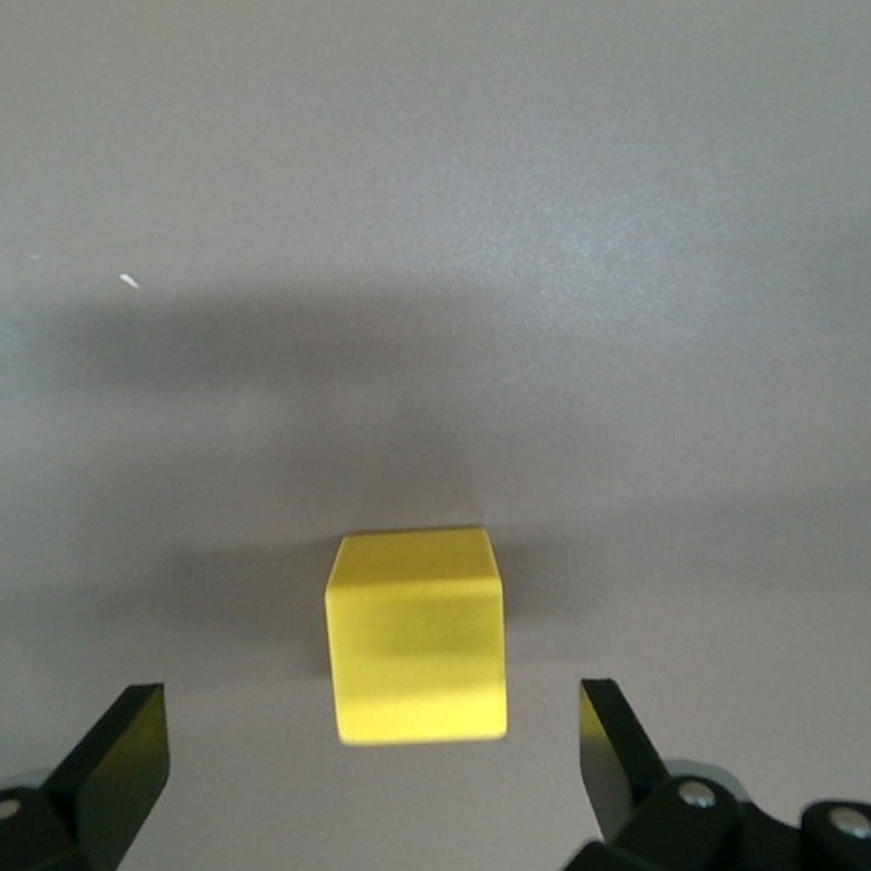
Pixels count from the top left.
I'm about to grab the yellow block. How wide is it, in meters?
0.050

